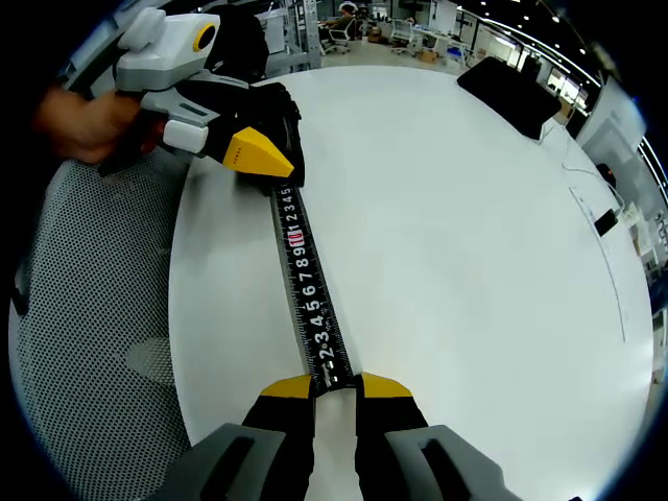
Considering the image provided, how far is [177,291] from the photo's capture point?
0.499ft

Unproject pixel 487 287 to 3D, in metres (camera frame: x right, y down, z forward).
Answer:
(0.122, 0.018, 0.147)

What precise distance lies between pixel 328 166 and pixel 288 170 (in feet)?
0.21

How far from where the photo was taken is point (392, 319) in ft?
0.46

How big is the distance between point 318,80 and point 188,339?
17.42 inches

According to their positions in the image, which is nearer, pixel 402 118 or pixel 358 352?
pixel 358 352

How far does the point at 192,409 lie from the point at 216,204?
18.4 cm

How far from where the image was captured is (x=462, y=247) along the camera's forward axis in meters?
0.16

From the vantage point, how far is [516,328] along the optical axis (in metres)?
0.13

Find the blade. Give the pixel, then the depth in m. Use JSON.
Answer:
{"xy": [308, 297], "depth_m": 0.127}

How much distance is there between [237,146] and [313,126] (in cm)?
14.1

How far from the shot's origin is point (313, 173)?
0.20 metres

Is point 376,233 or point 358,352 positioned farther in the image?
point 376,233

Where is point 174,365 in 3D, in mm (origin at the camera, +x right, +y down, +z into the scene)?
(-128, 80, 127)

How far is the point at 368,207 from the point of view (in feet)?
0.58

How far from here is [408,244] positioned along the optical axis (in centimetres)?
16.2

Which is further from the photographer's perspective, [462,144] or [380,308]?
[462,144]

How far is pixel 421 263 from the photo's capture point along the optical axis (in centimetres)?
15.6

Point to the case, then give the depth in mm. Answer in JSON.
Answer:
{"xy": [262, 110], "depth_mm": 139}
